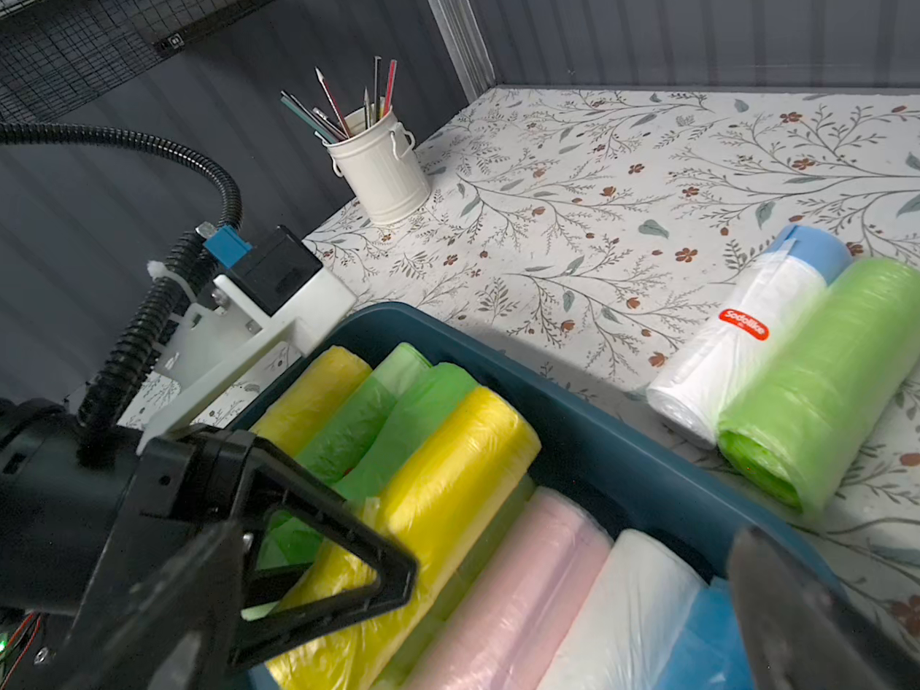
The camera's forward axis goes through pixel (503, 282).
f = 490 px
Starting at the gripper's fingertips, how far do you go along each camera axis (x right, y down, z forward) to get to the roll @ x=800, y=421? Answer in centimeters as x, y, z. Answer: [14.4, 1.3, 13.4]
